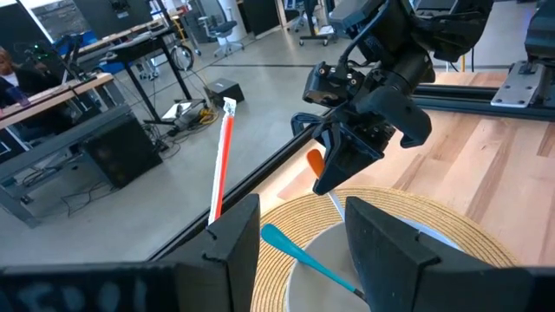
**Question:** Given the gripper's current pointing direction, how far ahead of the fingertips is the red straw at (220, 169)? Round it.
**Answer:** approximately 0.11 metres

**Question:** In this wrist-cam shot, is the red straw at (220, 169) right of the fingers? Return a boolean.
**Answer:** false

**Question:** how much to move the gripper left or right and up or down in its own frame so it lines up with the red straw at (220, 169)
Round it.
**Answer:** 0.06 metres left, then 0.03 metres down

